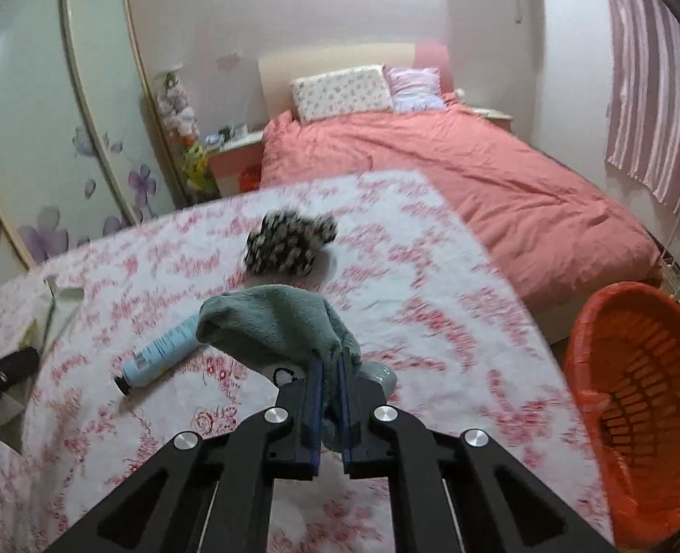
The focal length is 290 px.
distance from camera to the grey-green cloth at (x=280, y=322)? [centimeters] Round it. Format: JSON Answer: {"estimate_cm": 13}
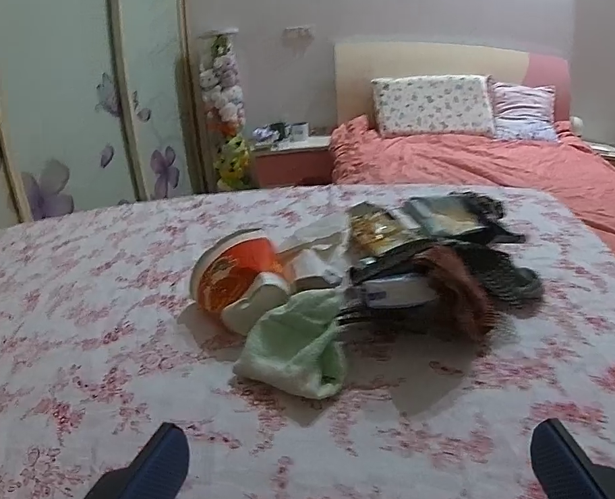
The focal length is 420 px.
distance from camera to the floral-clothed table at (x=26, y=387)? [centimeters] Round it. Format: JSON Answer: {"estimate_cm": 29}
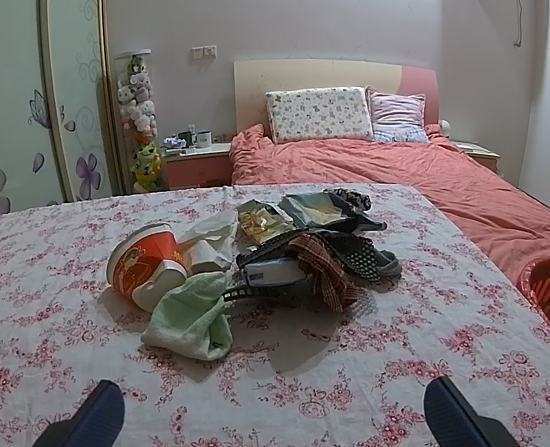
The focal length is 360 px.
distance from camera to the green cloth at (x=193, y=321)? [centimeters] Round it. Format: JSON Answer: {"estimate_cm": 30}
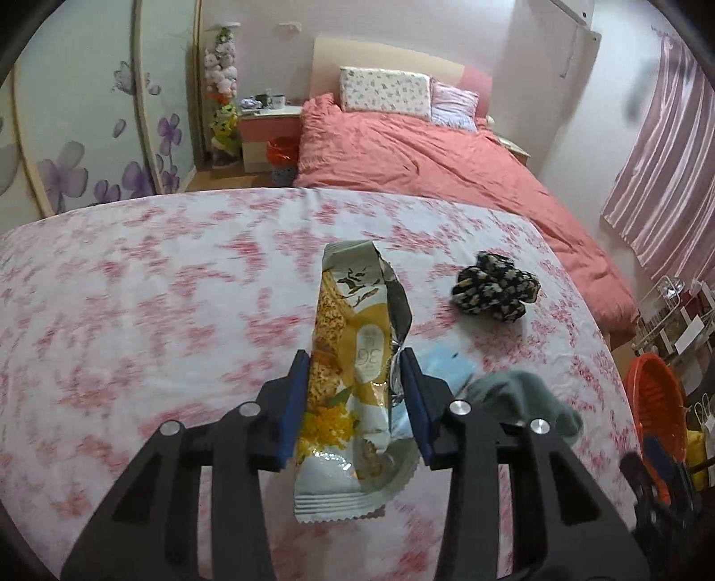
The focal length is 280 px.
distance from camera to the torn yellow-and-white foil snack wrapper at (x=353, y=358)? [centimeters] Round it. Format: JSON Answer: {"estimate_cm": 11}
